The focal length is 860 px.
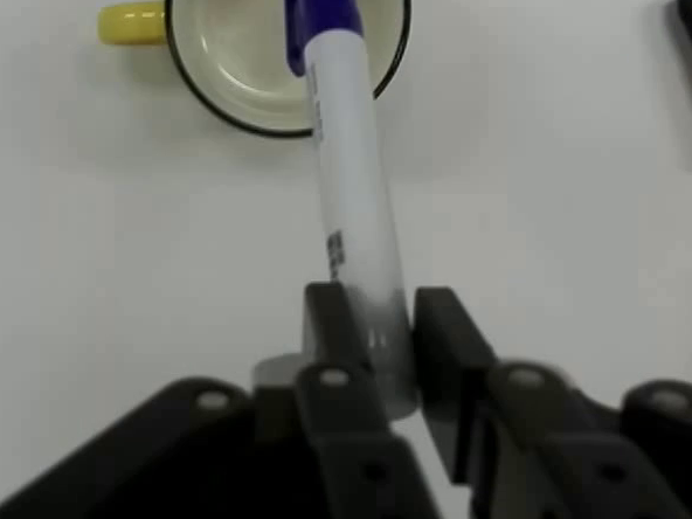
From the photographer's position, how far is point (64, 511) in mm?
95

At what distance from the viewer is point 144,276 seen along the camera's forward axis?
1.420 ft

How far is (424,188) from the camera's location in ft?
1.453

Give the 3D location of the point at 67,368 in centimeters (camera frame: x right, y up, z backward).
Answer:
(-14.7, -5.8, -43.8)

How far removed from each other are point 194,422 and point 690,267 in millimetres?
410

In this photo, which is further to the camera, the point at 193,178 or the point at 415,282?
the point at 415,282

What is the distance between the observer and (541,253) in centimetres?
46.0

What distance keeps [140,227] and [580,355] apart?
242 mm

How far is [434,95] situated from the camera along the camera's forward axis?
432mm

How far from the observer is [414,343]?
0.561 feet

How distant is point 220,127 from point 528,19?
0.159m

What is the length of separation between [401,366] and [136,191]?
283 mm

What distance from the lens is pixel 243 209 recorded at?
17.01 inches

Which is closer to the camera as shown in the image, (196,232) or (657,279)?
(196,232)

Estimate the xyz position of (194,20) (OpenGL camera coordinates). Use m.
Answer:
(-0.060, 0.094, -0.332)

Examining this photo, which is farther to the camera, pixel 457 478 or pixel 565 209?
pixel 565 209

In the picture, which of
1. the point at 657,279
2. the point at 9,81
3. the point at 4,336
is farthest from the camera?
the point at 657,279

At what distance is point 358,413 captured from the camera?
0.121 metres

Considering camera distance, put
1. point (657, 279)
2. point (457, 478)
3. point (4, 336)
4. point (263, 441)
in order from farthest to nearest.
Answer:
point (657, 279)
point (4, 336)
point (457, 478)
point (263, 441)

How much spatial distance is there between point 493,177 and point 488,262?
4.5 cm

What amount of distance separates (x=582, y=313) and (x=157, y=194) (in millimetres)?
231

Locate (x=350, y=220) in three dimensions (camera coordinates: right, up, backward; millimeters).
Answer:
(1, 8, -185)

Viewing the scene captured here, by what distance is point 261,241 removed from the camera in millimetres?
437
